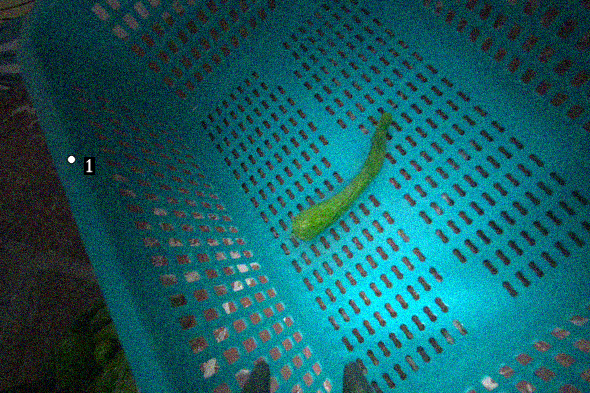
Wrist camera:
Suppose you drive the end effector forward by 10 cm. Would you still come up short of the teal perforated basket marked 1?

no

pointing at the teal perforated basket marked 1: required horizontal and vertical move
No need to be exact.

11 cm to the left, 6 cm up

